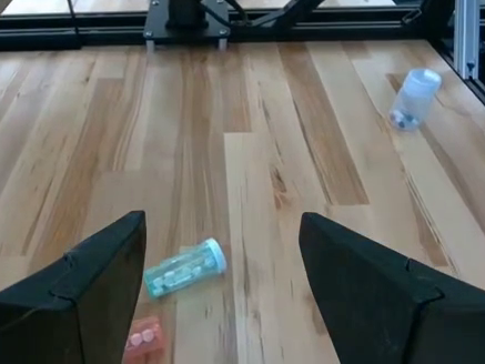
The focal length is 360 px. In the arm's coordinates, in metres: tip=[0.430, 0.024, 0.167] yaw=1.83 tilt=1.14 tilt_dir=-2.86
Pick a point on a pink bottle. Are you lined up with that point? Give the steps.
Pink bottle: at (142, 340)
Spot straight below the gripper: below the picture
Error right in the picture ≈ -0.056 m
Error up in the picture ≈ 0.027 m
Picture right, in the arm's axes = (cos(yaw), sin(yaw)) = (cos(1.83), sin(1.83)) = (-0.256, 0.967)
Picture up, in the arm's axes = (-sin(yaw), cos(yaw)) = (-0.967, -0.256)
Move = error right * picture right + error up * picture up = -0.056 * (-0.256, 0.967) + 0.027 * (-0.967, -0.256) = (-0.012, -0.061) m
Goal = tip + move = (0.430, 0.024) + (-0.012, -0.061) = (0.418, -0.037) m
Distance to move = sqrt((-0.012)^2 + (-0.061)^2) = 0.062 m
Lined up (within 0.02 m)? 0.062 >= 0.02, so no
